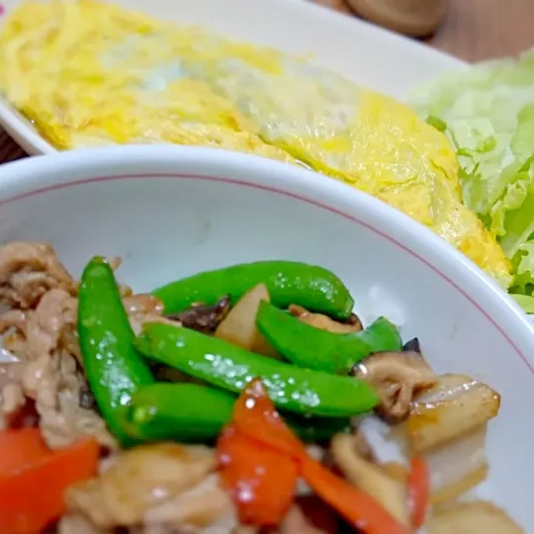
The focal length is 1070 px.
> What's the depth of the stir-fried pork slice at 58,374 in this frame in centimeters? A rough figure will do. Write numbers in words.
thirty centimetres
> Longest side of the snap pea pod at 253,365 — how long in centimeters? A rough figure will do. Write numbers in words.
seven centimetres
